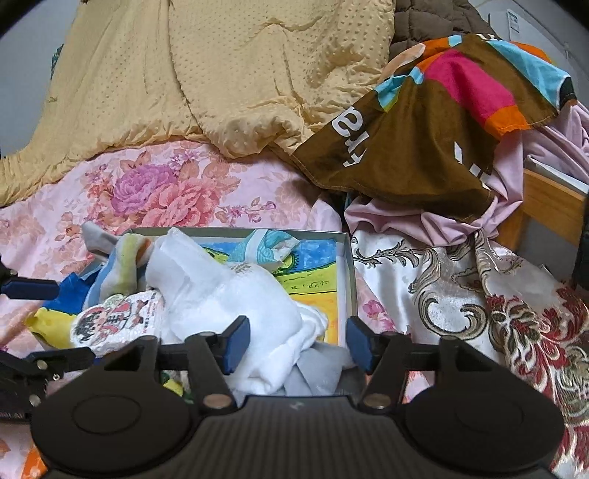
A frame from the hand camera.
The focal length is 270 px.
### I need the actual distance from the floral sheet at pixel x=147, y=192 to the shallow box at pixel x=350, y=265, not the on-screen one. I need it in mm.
Close to 394 millimeters.

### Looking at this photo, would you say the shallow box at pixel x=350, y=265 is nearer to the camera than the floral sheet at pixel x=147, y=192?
yes

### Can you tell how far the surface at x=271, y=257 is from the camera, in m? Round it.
It's 0.32 meters away.

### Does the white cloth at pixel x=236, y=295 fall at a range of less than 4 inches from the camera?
no

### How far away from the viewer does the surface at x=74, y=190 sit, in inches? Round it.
Maybe 16 inches.

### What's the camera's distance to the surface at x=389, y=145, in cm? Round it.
It's about 33 centimeters away.

